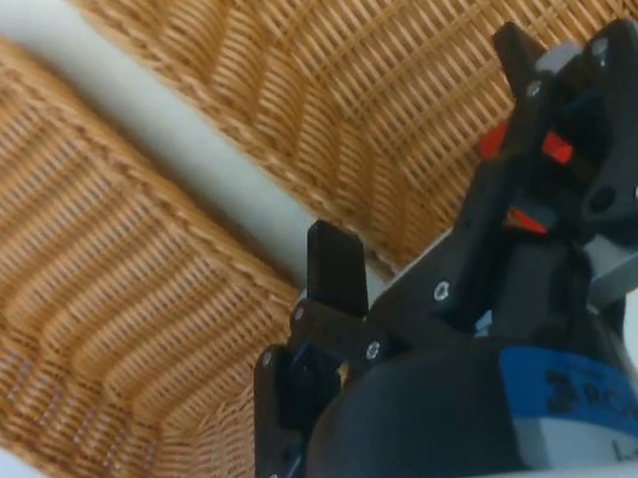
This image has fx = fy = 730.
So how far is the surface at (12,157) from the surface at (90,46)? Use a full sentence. distance from the surface at (12,157) to the surface at (90,46) is roughly 7.0 centimetres
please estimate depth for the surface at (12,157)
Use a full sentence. The distance between the lens and the surface at (12,157) is 37.2 centimetres.
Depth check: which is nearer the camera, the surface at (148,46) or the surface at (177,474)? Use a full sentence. The surface at (148,46) and the surface at (177,474) differ in depth, and the closer of them is the surface at (148,46).
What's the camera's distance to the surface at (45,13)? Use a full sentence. From where the picture was taken, the surface at (45,13) is about 34.2 centimetres away.
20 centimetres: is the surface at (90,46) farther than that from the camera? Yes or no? Yes.
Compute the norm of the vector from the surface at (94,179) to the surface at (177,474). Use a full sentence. The distance separating the surface at (94,179) and the surface at (177,474) is roughly 20.5 centimetres.
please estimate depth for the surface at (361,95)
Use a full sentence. Along the camera's viewing axis, the surface at (361,95) is 34.8 centimetres out.
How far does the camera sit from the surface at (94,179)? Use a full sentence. The estimated depth of the surface at (94,179) from the camera is 37.8 centimetres.
